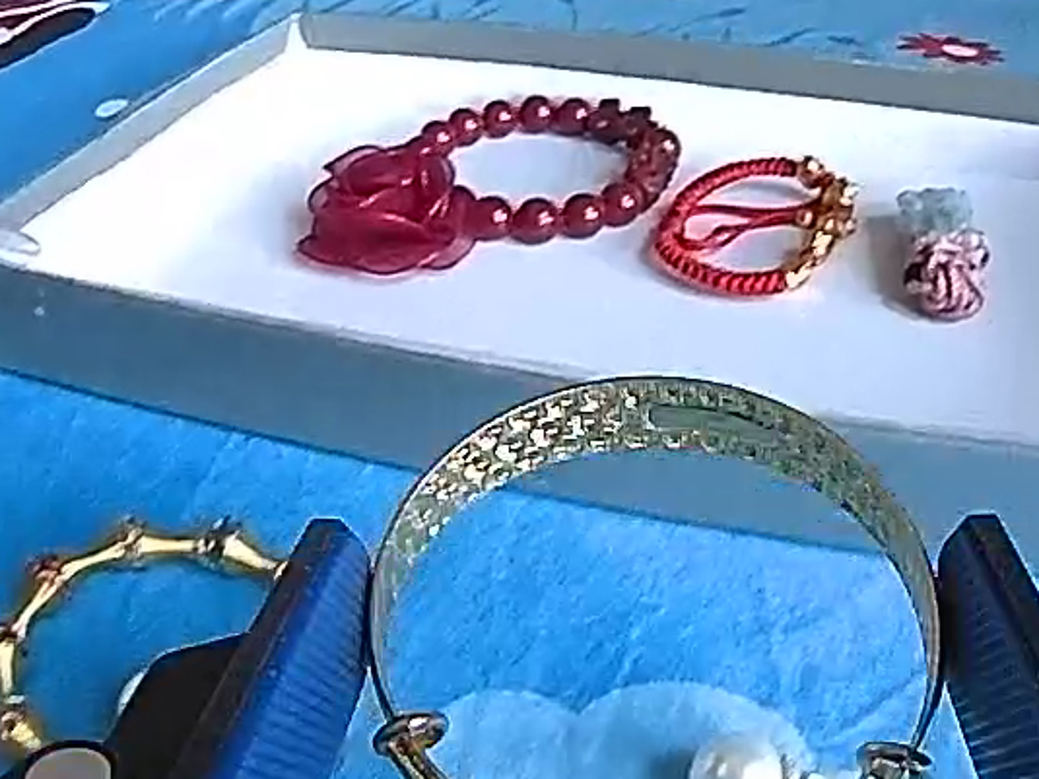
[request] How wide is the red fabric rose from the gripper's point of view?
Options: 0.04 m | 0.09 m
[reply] 0.04 m
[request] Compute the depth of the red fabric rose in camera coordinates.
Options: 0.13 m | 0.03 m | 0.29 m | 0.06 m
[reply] 0.29 m
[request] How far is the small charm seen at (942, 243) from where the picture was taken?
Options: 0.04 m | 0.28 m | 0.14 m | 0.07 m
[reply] 0.28 m
